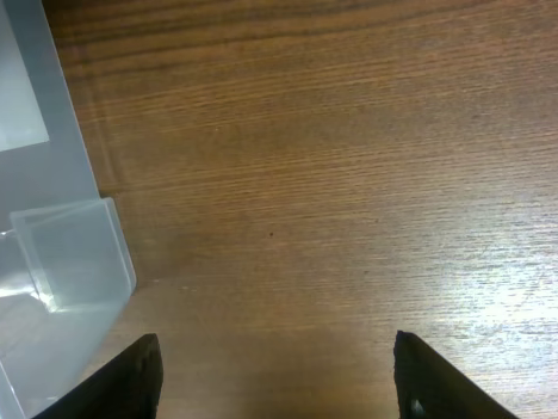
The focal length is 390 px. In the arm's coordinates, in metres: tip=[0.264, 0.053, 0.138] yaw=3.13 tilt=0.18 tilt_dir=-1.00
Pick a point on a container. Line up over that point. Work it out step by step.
Container: pixel (14, 275)
Spot straight below the gripper: (294, 204)
Gap right in the image ≈ -0.196 m
Gap up in the image ≈ -0.058 m
Image right, in the arm's axes = (cos(yaw), sin(yaw)) = (cos(3.13), sin(3.13)) = (-1.000, 0.012)
Image up, in the arm's axes = (-sin(yaw), cos(yaw)) = (-0.012, -1.000)
Move = gap right * image right + gap up * image up = -0.196 * (-1.000, 0.012) + (-0.058) * (-0.012, -1.000) = (0.197, 0.056) m
Target = tip + move = (0.264, 0.053) + (0.197, 0.056) = (0.461, 0.109) m
Distance to move = sqrt(0.197^2 + 0.056^2) = 0.205 m
Lined up before the move (within 0.02 m)? 0.205 >= 0.02, so no
